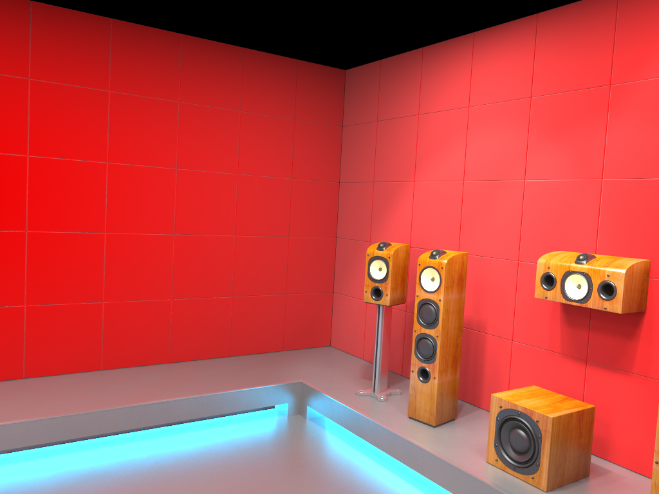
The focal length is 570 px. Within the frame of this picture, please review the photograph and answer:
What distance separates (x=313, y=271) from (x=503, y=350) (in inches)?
77.6

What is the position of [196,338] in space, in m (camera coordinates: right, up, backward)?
(-1.05, -0.72, -4.52)

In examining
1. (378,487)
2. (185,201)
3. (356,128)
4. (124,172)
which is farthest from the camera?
(356,128)

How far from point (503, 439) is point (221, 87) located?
10.6 ft

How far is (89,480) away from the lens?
9.97ft

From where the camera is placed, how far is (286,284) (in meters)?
4.94

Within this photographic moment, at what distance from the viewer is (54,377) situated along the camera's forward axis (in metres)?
3.92

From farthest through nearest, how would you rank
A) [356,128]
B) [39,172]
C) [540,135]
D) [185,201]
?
[356,128]
[185,201]
[39,172]
[540,135]

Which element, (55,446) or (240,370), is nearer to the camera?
(55,446)

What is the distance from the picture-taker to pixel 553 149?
333 centimetres

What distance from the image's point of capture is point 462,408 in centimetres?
376

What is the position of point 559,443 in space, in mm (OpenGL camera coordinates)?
(1079, -922, -2676)

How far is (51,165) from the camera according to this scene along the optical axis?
3.85 m

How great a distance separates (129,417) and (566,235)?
2.81 meters

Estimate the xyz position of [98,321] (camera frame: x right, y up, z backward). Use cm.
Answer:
(-166, -54, -410)

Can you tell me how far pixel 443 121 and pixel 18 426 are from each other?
329cm

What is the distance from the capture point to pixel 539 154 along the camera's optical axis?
3.41 metres

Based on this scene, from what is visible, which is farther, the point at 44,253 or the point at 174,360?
the point at 174,360

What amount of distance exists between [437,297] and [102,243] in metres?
2.39

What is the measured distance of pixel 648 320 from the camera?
2872 mm

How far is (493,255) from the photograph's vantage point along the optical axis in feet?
12.1

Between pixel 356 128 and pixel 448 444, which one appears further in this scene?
pixel 356 128

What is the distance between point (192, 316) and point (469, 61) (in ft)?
9.13
